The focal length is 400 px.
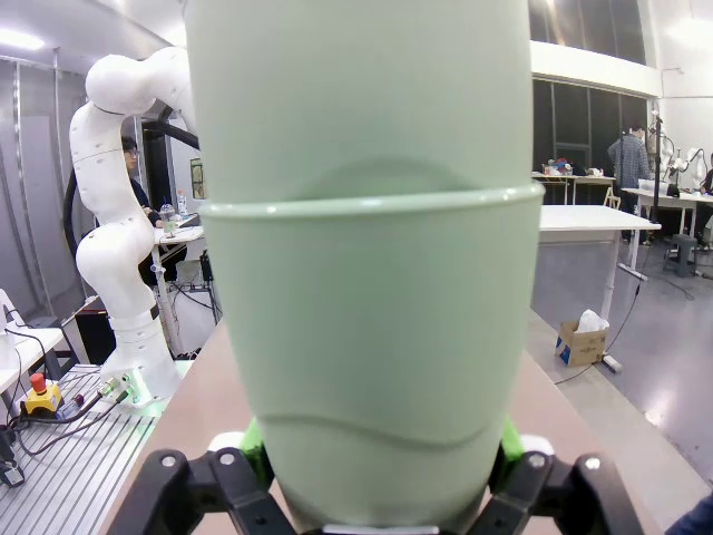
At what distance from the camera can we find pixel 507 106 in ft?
0.207

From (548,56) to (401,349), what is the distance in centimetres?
611.1

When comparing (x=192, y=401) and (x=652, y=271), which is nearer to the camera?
(x=192, y=401)

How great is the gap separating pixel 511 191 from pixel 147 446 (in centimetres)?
57.2

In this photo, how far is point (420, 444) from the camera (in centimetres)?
8.0

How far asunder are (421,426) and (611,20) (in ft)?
21.947

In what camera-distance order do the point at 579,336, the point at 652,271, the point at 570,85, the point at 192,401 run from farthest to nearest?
the point at 570,85 > the point at 652,271 > the point at 579,336 > the point at 192,401

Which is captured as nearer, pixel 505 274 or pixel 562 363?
pixel 505 274

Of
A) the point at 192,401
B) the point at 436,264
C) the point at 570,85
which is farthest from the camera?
the point at 570,85

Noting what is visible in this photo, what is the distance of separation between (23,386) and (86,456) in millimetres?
354

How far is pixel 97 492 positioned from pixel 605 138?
23.072 feet

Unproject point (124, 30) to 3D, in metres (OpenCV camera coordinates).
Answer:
(-2.120, -2.272, 2.723)

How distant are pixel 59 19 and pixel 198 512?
149.35 inches

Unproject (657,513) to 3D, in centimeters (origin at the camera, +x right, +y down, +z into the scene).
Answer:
(119.1, 92.3, 105.9)

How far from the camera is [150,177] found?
12.928 feet

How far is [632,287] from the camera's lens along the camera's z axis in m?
3.349

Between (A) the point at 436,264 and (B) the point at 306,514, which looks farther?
(B) the point at 306,514

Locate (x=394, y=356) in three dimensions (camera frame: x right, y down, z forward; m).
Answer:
(0.007, 0.014, 0.071)

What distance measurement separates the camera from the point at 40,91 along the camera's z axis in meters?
2.582

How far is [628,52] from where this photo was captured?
169.19 inches

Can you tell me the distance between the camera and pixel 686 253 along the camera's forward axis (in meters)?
3.510

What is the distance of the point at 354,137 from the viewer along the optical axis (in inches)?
2.39

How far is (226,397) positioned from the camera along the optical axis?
592 millimetres
